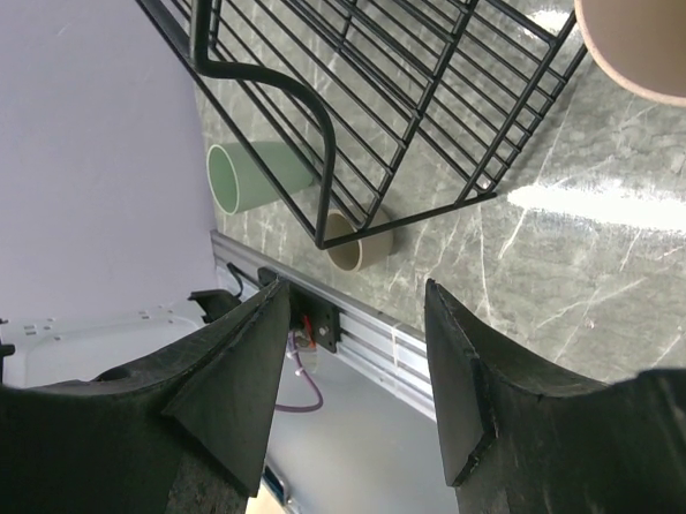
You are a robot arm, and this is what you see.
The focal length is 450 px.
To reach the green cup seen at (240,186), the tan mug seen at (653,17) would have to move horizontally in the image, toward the left.
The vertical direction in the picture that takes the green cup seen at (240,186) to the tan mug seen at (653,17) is up.
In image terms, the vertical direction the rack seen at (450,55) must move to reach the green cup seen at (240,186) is down.
